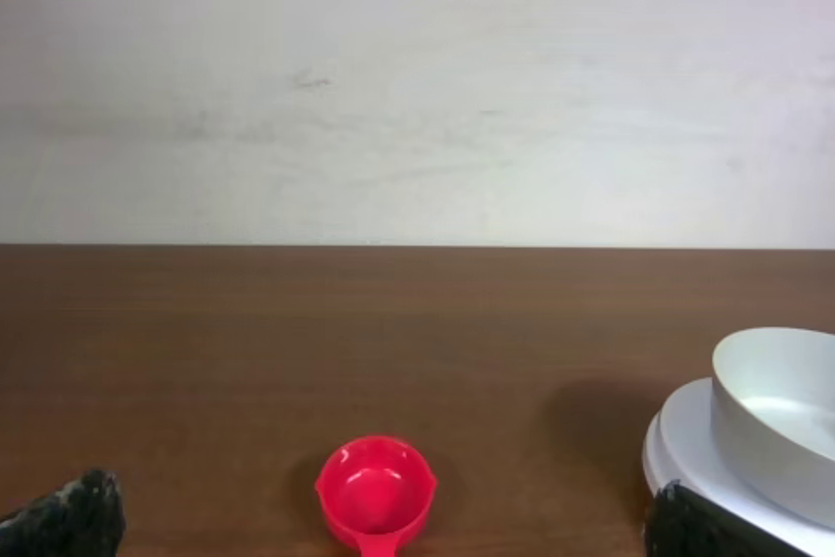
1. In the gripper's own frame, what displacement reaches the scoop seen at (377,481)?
left by 0.9cm, then down by 14.7cm, then forward by 16.5cm
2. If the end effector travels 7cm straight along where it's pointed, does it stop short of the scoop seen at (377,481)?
yes
